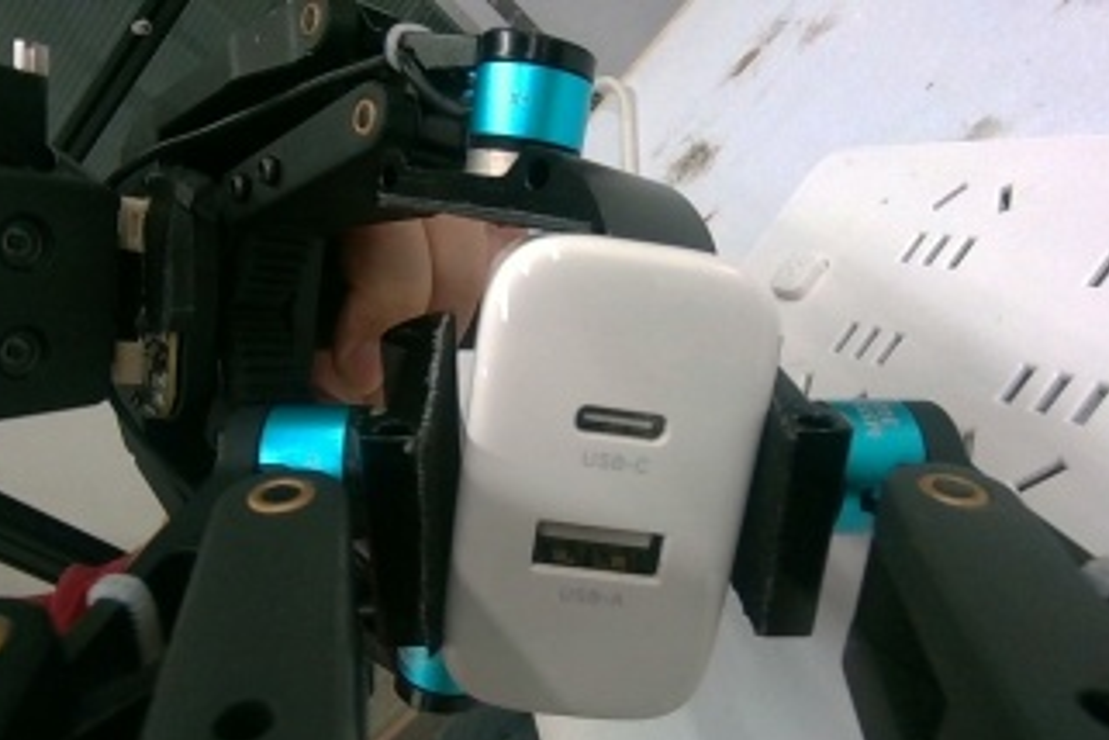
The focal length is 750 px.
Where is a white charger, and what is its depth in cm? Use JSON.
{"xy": [613, 472], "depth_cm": 8.6}
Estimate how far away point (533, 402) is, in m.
0.084
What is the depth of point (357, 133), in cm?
10.9
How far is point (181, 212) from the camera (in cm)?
13.7
